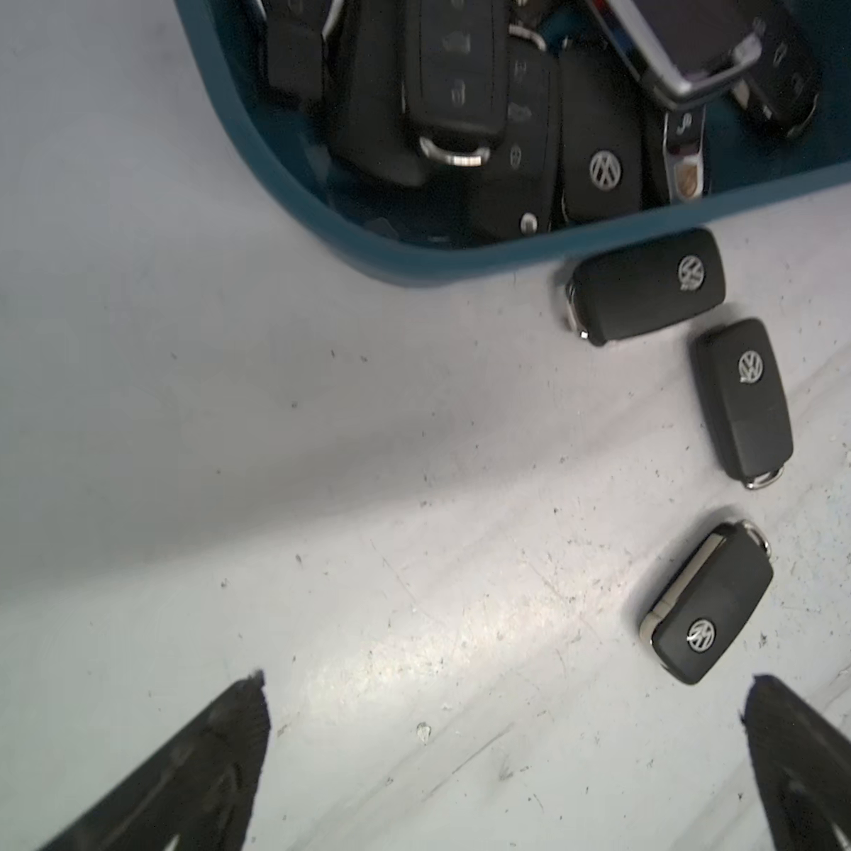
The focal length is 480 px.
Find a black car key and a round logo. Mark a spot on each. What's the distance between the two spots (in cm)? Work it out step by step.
Black car key: at (735, 359), depth ~ 19.7 cm
Round logo: at (702, 630), depth ~ 19.8 cm
Gap across the image ~ 10.6 cm
Depth gap = 19.8 - 19.7 = 0.1 cm
Total distance = sqrt(gap across the image**2 + depth gap**2) = sqrt(10.6**2 + 0.1**2) = 10.6 cm
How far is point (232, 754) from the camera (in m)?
0.08
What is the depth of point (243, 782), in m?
0.09
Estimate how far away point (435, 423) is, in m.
0.18
